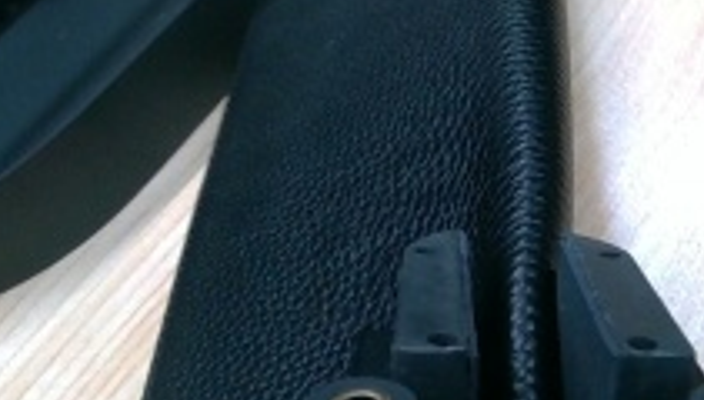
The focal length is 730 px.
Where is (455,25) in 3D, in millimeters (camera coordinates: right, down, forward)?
(24, -41, 170)

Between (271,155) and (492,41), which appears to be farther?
(271,155)

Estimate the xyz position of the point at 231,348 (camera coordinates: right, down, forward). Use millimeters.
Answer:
(-22, 27, 135)

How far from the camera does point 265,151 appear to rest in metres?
0.180

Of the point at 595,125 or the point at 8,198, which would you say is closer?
the point at 595,125

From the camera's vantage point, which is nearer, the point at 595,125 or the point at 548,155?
the point at 548,155

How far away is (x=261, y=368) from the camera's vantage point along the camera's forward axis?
0.125 metres

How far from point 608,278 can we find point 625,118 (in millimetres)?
89

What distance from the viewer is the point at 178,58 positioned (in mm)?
219

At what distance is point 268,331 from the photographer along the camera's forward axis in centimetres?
13.2

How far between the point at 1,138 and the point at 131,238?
0.311 feet

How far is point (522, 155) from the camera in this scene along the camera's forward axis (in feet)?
0.403

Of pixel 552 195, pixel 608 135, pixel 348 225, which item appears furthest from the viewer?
pixel 608 135

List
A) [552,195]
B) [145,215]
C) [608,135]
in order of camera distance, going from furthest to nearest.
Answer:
[145,215] → [608,135] → [552,195]

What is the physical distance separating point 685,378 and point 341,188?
0.307 ft

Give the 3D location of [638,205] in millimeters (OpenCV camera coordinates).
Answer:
(61, 1, 148)

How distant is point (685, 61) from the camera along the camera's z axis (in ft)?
0.546

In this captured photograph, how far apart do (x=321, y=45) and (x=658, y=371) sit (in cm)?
14.6

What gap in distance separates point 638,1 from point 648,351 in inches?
5.52

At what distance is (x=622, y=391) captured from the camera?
0.232 ft

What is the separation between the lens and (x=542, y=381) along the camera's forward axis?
90 millimetres

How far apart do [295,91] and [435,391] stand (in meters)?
0.127

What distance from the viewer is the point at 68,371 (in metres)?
0.189
